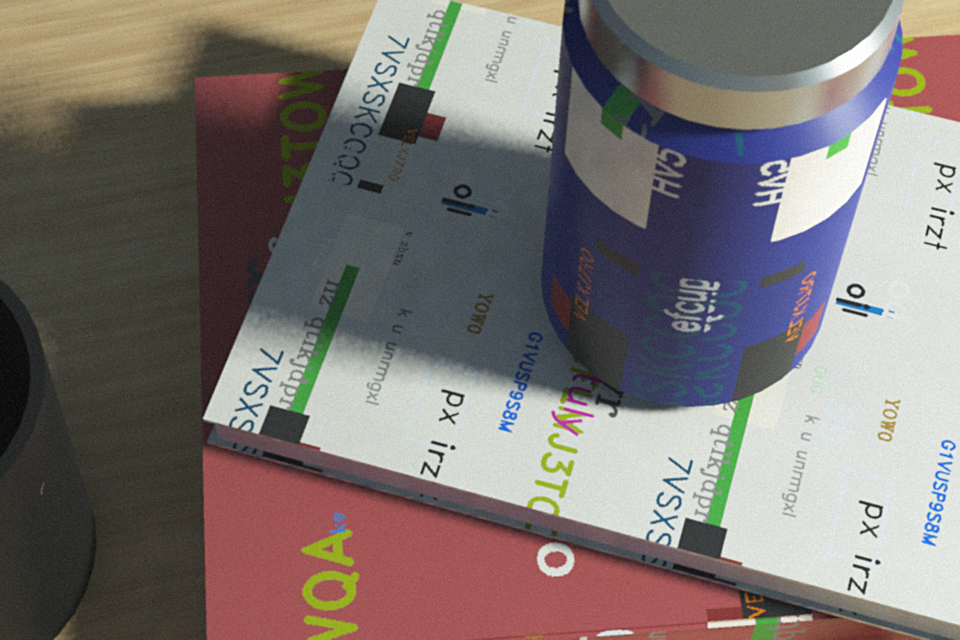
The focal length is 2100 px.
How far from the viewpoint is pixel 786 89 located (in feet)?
1.227

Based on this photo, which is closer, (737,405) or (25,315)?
(25,315)

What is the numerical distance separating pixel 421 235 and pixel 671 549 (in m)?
0.097

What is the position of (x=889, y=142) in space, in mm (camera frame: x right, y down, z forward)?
(100, -43, 513)

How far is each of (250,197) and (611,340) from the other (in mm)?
110

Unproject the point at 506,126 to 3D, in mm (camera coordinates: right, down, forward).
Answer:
(6, -47, 513)

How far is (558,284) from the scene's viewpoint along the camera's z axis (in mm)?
460

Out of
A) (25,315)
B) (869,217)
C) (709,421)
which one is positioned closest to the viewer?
(25,315)

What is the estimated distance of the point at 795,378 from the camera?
47.7 centimetres

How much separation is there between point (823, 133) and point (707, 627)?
124 millimetres

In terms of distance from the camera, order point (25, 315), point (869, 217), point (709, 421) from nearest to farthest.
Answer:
point (25, 315), point (709, 421), point (869, 217)

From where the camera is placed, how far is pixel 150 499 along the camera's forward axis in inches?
19.61

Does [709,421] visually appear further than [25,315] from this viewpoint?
Yes

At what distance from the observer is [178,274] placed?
0.532m

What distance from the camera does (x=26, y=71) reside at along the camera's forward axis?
565 mm

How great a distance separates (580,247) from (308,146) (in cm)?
11.1

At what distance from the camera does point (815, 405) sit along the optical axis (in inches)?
18.64

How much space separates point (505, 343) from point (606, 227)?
66mm

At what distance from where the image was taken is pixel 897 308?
48.8 centimetres

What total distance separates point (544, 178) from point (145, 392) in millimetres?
111

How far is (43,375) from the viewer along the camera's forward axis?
0.427 metres

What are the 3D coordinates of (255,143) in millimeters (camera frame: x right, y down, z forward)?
(-56, -44, 523)
